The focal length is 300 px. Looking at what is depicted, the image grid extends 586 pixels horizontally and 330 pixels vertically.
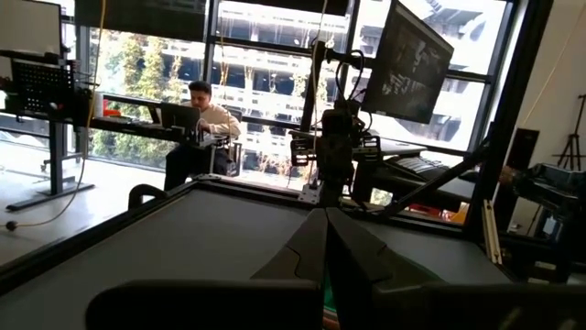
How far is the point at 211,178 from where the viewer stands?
2.806 ft

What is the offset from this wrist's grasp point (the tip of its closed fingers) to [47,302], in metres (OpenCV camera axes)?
(-0.295, 0.134, 0.226)

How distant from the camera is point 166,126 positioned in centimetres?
215.2

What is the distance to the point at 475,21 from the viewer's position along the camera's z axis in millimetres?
3024

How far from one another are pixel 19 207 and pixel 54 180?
0.38 m

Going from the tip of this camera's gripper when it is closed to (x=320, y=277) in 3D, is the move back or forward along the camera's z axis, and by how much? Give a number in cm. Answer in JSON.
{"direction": "back", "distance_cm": 5.0}

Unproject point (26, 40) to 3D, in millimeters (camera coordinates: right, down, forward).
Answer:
(-2545, -1201, 2772)

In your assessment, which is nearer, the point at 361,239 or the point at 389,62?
the point at 361,239

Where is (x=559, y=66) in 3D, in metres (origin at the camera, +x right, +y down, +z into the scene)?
(2.502, -0.963, 2.779)

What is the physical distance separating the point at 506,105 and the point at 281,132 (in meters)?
2.76

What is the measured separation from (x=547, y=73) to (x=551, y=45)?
25.3 centimetres

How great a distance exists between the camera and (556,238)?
0.73m

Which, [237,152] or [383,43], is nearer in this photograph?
[383,43]

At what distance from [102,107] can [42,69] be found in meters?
0.39

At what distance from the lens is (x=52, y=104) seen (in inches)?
75.59

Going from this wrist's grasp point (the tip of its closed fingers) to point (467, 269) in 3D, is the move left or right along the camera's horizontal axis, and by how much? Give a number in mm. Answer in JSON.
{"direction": "right", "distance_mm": 328}

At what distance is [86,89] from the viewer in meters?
1.98

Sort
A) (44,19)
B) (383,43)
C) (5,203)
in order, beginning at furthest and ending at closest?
1. (44,19)
2. (5,203)
3. (383,43)

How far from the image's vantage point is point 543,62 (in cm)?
278.4

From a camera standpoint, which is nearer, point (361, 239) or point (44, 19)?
point (361, 239)

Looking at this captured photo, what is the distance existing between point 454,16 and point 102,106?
10.977 feet

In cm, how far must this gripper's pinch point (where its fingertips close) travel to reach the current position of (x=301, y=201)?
67.3

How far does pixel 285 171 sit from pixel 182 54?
169.1 cm

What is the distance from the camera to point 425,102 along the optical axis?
132.7cm

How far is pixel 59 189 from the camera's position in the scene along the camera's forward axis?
2.57 m

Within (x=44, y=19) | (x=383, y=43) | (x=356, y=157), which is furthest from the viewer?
(x=44, y=19)

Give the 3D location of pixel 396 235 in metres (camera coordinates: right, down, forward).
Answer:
(0.236, 0.157, 0.695)
